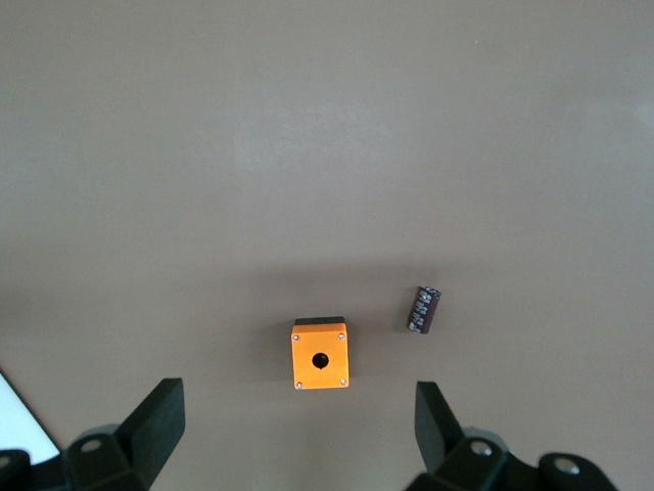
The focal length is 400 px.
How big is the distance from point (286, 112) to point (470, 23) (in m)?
0.267

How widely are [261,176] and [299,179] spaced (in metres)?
0.053

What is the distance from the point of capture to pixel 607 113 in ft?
1.737

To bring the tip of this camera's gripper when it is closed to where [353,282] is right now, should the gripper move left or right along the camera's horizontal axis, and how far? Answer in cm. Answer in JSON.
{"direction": "right", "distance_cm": 4.4}

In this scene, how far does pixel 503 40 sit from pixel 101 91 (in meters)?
0.538

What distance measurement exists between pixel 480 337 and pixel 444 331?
0.180ft

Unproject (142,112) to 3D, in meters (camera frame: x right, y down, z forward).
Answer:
(-0.252, -0.182, 0.529)

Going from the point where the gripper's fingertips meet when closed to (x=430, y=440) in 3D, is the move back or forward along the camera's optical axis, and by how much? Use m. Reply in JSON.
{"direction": "back", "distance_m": 0.037}

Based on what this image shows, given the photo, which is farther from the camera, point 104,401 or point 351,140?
point 104,401

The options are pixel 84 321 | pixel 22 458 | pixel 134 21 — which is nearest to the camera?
pixel 22 458

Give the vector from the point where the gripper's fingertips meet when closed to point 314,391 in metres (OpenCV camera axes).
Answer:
(-0.012, 0.153, 0.420)

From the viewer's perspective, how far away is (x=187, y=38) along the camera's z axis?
0.515 meters

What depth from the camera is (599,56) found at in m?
0.520

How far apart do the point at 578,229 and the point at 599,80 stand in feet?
0.658

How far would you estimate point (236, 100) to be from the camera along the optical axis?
0.527 metres

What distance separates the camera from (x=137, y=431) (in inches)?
4.49

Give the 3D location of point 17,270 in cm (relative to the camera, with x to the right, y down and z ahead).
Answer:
(-44.4, 3.3, 55.8)

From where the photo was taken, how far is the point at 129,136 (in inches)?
20.98

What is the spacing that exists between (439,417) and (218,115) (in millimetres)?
504

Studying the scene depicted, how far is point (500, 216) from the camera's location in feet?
1.800

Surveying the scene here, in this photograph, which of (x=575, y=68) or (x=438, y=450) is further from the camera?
(x=575, y=68)

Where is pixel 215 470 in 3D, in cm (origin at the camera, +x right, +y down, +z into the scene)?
(-17.6, 34.2, 60.2)

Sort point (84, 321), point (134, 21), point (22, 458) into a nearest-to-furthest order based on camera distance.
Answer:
point (22, 458) < point (134, 21) < point (84, 321)

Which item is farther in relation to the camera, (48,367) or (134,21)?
(48,367)

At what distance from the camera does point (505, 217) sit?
1.800 feet

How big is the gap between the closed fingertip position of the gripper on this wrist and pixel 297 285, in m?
0.399

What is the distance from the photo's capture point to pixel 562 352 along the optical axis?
1.890 feet
